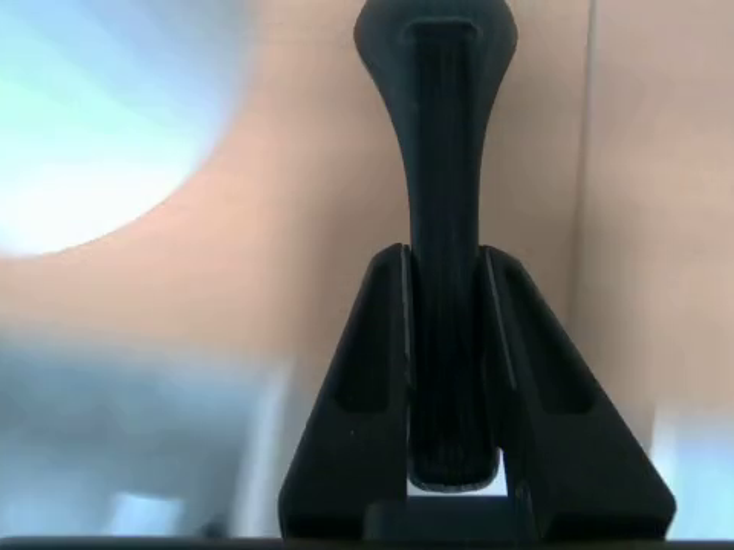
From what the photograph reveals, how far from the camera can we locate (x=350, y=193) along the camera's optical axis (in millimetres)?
209

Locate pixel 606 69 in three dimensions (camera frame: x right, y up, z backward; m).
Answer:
(0.101, 0.087, -0.203)

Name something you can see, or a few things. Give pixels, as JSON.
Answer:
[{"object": "black ribbed handle", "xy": [441, 168]}]

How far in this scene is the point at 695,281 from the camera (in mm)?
171

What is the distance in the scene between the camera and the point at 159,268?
219 mm

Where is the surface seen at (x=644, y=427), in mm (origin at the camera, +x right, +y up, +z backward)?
(95, -52, -164)

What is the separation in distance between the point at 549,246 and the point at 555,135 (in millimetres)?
49

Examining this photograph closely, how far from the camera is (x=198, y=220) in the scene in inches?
8.55

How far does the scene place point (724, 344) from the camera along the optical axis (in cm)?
16.3

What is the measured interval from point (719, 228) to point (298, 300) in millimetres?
162

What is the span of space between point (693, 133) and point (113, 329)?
25.1 centimetres

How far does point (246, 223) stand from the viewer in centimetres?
21.5

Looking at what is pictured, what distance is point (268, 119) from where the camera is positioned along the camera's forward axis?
214 millimetres

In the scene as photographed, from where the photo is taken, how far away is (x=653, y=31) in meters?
0.203

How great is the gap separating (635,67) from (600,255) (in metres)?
0.086
